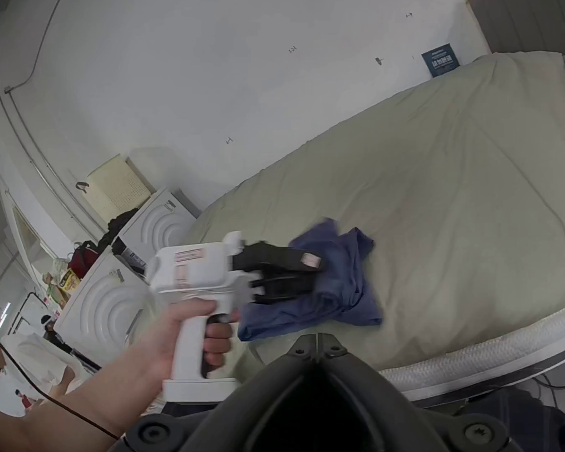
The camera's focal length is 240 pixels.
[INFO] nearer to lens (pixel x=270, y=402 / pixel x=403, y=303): Pixel x=270, y=402.
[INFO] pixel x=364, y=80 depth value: 40.3 inches.
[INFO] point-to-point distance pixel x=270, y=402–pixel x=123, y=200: 75.4 inches.
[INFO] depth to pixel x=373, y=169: 20.7 inches.
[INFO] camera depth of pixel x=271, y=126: 51.6 inches.
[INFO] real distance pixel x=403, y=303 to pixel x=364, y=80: 46.5 inches.
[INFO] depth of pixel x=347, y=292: 10.9 inches.
